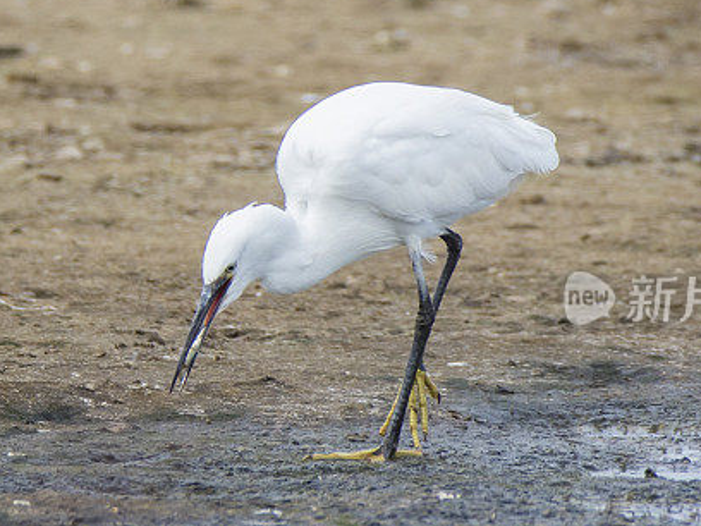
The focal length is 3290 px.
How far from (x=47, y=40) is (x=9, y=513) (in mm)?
14362

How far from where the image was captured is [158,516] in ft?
35.3

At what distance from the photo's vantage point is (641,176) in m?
19.8

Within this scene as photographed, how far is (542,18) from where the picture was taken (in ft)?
86.1

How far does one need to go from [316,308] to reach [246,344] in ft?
3.52

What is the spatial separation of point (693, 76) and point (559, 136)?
2823 millimetres

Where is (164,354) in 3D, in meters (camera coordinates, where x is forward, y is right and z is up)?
(14.37, -0.82, -0.40)

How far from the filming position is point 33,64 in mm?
23664

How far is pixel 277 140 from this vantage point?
20833 millimetres

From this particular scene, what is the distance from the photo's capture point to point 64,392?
43.3ft

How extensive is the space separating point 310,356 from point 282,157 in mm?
1870

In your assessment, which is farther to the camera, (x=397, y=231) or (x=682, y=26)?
(x=682, y=26)

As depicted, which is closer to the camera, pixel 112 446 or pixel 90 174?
pixel 112 446

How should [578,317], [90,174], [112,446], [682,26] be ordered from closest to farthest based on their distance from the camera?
1. [112,446]
2. [578,317]
3. [90,174]
4. [682,26]

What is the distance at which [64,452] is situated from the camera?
12.1 metres

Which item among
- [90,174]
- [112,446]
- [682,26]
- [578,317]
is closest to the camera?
[112,446]

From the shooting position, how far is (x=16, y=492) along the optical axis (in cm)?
1118

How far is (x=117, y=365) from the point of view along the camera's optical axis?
46.1ft

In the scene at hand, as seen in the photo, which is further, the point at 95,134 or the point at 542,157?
the point at 95,134

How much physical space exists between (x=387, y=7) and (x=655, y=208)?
8.42 m

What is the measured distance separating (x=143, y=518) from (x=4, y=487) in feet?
2.56

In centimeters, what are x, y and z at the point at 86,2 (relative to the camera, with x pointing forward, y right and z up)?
(2683, -216, 213)

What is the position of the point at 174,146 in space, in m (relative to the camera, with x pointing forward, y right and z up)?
(20.61, -1.11, 0.73)
